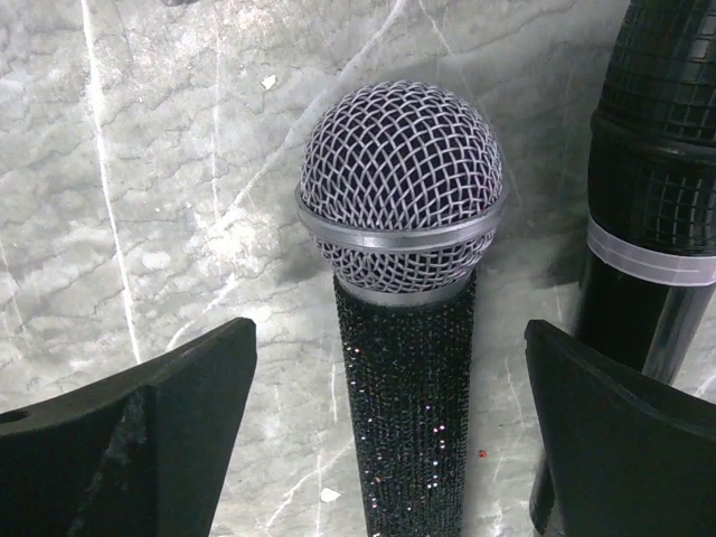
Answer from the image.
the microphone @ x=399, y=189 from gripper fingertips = 61mm
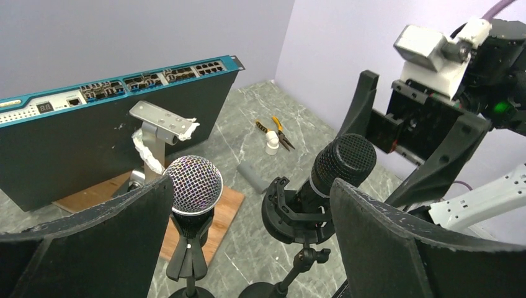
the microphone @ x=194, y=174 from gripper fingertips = 89mm
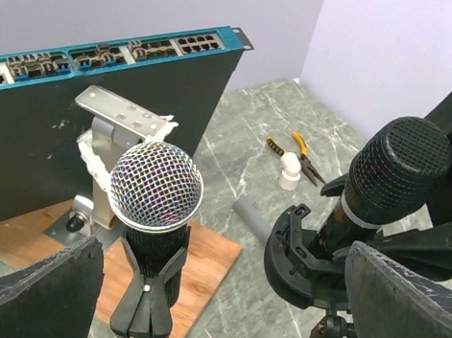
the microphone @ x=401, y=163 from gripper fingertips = 105mm
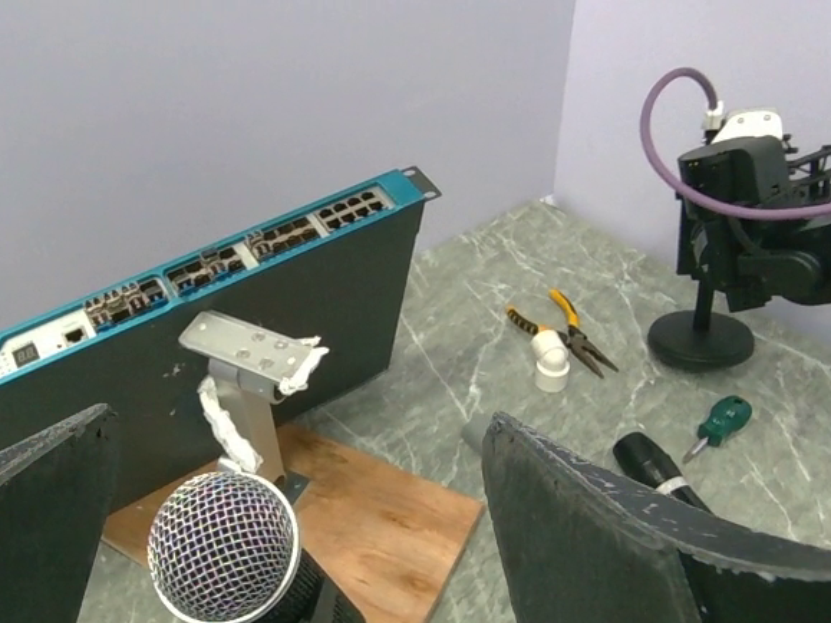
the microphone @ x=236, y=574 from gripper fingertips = 79mm
